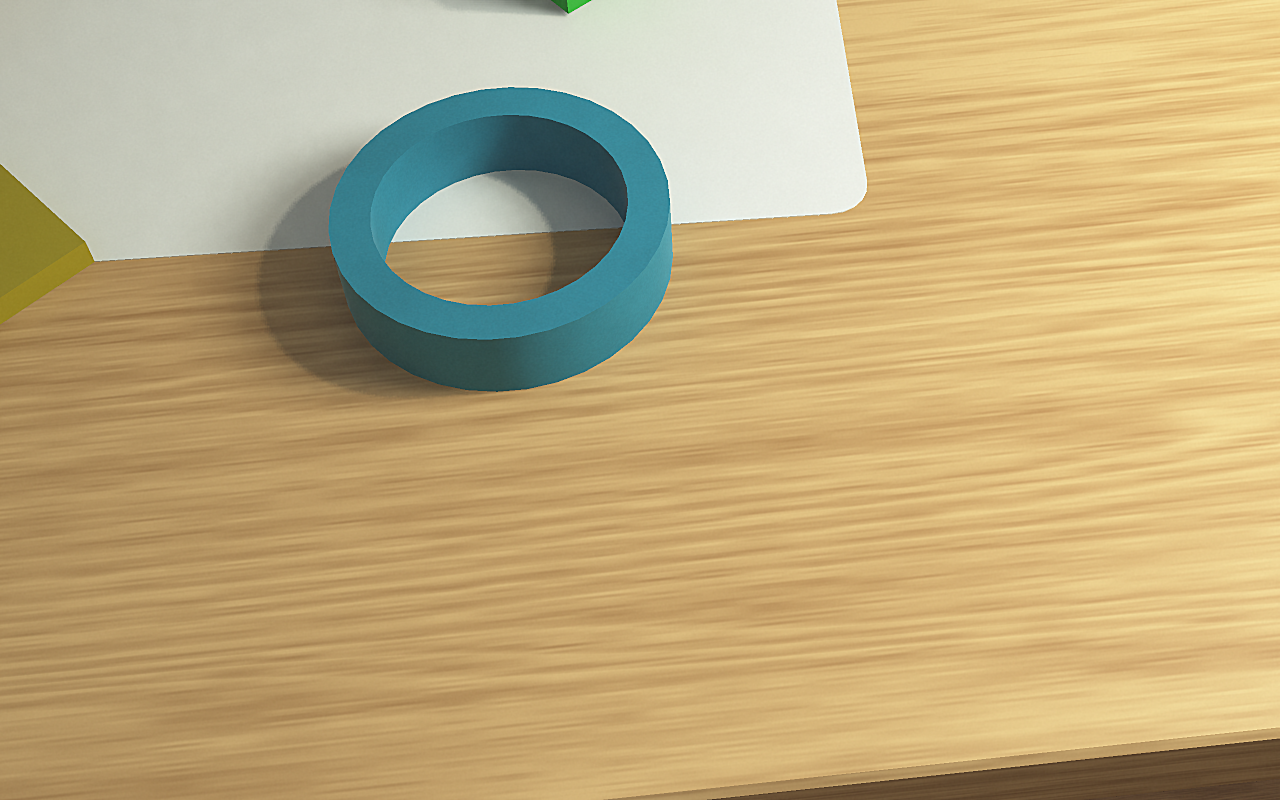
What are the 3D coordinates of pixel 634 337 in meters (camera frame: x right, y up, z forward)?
(-0.002, 0.018, 0.490)

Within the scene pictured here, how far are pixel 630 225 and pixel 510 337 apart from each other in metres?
0.05

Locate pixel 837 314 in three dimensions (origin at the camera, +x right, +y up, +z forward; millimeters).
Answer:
(58, 25, 492)

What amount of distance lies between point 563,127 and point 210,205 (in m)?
0.12

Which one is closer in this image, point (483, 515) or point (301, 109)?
point (483, 515)

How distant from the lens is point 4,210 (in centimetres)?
52.1

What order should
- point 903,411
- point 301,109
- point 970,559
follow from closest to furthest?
point 970,559
point 903,411
point 301,109

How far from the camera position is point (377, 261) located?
48.1 cm

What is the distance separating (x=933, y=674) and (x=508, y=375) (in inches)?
5.71

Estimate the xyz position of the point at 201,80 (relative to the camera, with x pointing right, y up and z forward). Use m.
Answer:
(-0.148, 0.108, 0.566)

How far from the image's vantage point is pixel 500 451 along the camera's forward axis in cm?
46.9

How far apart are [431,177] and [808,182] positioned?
11.8 cm

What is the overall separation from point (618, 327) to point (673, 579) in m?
0.08

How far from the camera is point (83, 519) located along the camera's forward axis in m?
0.46

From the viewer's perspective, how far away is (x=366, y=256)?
0.48 m

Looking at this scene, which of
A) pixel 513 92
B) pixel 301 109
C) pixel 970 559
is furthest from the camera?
pixel 301 109

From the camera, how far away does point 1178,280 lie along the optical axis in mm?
493

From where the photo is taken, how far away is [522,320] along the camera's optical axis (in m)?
0.47

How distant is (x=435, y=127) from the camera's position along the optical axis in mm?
512

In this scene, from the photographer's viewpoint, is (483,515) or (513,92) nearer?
(483,515)

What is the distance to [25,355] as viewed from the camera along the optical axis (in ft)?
1.63
